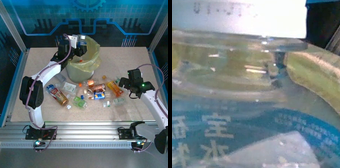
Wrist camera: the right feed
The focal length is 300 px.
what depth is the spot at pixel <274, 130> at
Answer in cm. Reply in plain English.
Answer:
Looking through the camera, the spot at pixel <274, 130> is about 6.8 cm away.
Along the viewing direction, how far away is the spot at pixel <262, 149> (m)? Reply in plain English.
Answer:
The camera sees the spot at pixel <262, 149> at a depth of 0.063 m.
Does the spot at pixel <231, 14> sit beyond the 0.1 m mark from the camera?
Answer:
no
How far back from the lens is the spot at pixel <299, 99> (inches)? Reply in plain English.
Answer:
Looking through the camera, the spot at pixel <299, 99> is about 3.1 in away.
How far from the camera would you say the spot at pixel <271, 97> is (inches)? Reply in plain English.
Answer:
The estimated depth of the spot at pixel <271, 97> from the camera is 3.0 in.
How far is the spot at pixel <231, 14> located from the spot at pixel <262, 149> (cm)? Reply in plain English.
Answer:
The spot at pixel <262, 149> lies at a distance from the spot at pixel <231, 14> of about 3.3 cm.
